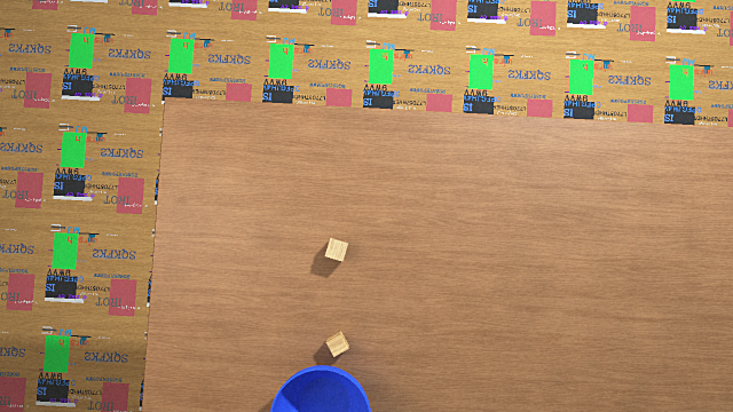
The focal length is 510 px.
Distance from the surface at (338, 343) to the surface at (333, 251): 15 cm
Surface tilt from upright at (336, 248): 89 degrees
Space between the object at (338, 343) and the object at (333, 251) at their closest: 12 cm
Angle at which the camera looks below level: 87 degrees
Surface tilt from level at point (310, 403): 0 degrees
